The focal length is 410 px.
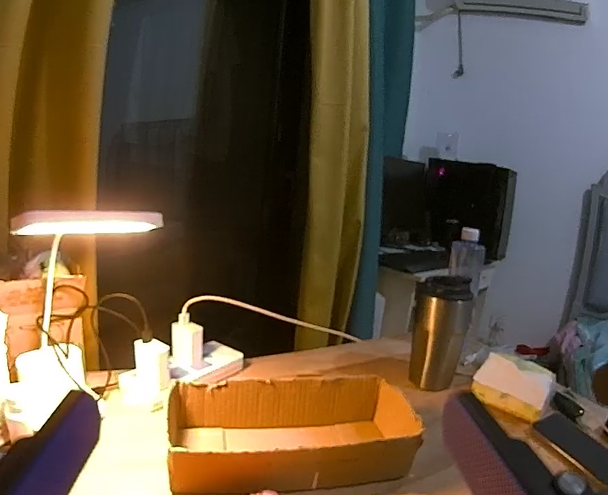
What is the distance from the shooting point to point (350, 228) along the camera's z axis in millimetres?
1225

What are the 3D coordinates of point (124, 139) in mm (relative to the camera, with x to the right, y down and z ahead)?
(-451, -284, 954)

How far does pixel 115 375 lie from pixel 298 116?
92.4 centimetres

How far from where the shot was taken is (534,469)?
72 mm

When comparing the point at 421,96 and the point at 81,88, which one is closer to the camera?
the point at 81,88

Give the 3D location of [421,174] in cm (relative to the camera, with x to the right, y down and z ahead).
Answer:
(55.8, -35.1, 188.1)

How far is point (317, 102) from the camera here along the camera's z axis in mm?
1083

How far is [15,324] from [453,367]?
0.62 metres

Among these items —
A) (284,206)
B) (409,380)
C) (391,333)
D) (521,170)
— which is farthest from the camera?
(521,170)

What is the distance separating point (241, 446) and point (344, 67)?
997 mm

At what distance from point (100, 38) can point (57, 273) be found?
1.157ft

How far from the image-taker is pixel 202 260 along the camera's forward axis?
1192 mm

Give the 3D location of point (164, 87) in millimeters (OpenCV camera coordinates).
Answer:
(-377, -452, 1038)

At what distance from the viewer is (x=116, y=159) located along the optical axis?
0.95 meters

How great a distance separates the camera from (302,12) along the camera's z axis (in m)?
1.18

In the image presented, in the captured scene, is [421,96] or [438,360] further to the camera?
[421,96]

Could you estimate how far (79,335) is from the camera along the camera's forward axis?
48.8 cm

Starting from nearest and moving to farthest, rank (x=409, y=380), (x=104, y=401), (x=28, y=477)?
(x=28, y=477), (x=104, y=401), (x=409, y=380)

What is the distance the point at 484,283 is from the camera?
74.26 inches

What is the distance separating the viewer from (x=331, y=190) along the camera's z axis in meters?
1.13

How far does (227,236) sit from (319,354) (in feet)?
2.13

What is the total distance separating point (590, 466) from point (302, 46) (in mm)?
1248

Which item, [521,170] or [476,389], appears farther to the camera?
[521,170]
